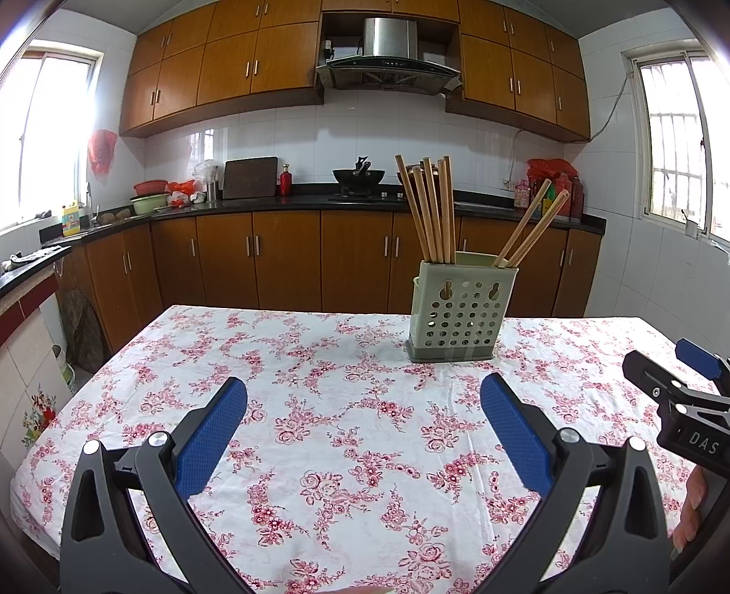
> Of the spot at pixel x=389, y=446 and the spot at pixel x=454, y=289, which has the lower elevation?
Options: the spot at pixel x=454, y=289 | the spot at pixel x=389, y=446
the spot at pixel x=389, y=446
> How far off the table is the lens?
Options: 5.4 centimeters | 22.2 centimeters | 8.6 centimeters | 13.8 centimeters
22.2 centimeters
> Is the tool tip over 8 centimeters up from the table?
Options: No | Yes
Yes
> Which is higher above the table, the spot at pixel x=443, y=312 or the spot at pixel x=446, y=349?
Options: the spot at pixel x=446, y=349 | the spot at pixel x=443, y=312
the spot at pixel x=443, y=312
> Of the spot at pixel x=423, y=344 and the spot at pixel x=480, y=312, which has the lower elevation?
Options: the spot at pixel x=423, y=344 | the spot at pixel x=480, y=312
the spot at pixel x=423, y=344
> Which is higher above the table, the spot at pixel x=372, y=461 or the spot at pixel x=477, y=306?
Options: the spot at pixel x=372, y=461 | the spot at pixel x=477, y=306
the spot at pixel x=477, y=306
